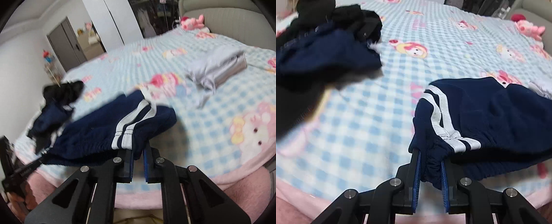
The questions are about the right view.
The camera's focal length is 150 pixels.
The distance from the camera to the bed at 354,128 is 203mm.
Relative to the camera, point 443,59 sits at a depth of 402mm.
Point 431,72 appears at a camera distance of 340mm.
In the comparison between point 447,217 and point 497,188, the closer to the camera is point 447,217.
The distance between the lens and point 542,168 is 203mm.
